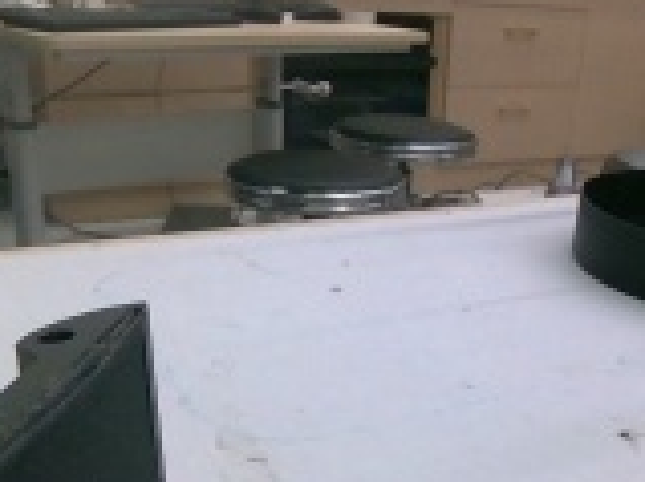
Quick one: depth of the spot at pixel (233, 70)? Reply in plain English.
Answer:
The z-distance from the camera to the spot at pixel (233, 70) is 2.54 meters.
What is the distance between the spot at pixel (354, 91) and the spot at pixel (383, 78), measured point to point? Reply in plain English.
Answer:
Measured point to point, the spot at pixel (354, 91) and the spot at pixel (383, 78) are 0.10 meters apart.
How much distance lies between the spot at pixel (590, 115) and the spot at pixel (184, 366), point to point? Reply in plain English.
Answer:
The segment joining the spot at pixel (590, 115) and the spot at pixel (184, 366) has a length of 3.02 meters.
Straight-line distance, the spot at pixel (233, 70) to the spot at pixel (148, 245)? Reply in plain English.
Answer:
A straight line from the spot at pixel (233, 70) to the spot at pixel (148, 245) would be 2.16 meters long.
Determine whether the spot at pixel (590, 115) is located at a distance greater than 2 meters from the camera.
Answer:
yes
Is it the spot at pixel (107, 99) or the spot at pixel (148, 245) that's farther from the camera? Reply in plain English.
Answer:
Given the spot at pixel (107, 99) and the spot at pixel (148, 245), the farther one from the lens is the spot at pixel (107, 99).
Camera distance of the spot at pixel (354, 91)? Reply in plain English.
Answer:
From the viewpoint of this photo, the spot at pixel (354, 91) is 2.71 meters away.
Which one is deeper in the image, the spot at pixel (383, 78) or the spot at pixel (184, 366)? Reply in plain English.
Answer:
Between the spot at pixel (184, 366) and the spot at pixel (383, 78), the object deeper in the scene is the spot at pixel (383, 78).
